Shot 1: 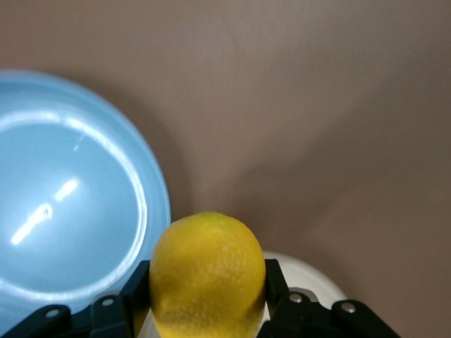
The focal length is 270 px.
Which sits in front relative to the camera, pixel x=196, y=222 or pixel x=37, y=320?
Pixel x=37, y=320

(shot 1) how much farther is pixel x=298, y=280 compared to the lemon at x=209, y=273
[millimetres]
87 mm

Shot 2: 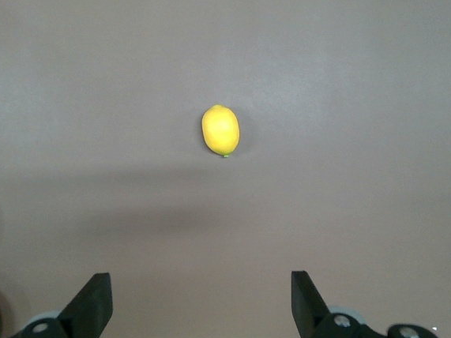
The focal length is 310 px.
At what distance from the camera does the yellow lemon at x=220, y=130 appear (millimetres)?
515 mm

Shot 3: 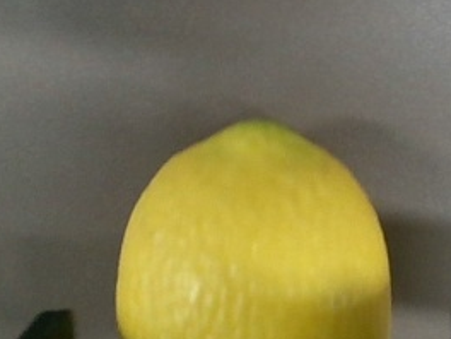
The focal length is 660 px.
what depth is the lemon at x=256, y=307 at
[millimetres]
128 mm

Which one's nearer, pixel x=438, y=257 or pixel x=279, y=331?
Pixel x=279, y=331

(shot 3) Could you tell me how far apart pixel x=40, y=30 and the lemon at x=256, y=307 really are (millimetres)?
80 mm

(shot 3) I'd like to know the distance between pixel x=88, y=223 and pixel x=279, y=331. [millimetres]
64 mm

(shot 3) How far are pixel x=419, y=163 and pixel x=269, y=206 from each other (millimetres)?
43 mm

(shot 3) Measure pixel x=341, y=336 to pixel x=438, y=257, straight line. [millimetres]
43 mm

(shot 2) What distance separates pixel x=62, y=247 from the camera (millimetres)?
583 mm

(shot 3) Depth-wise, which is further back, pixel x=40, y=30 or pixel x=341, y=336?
Pixel x=40, y=30

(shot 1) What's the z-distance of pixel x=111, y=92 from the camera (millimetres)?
188 mm

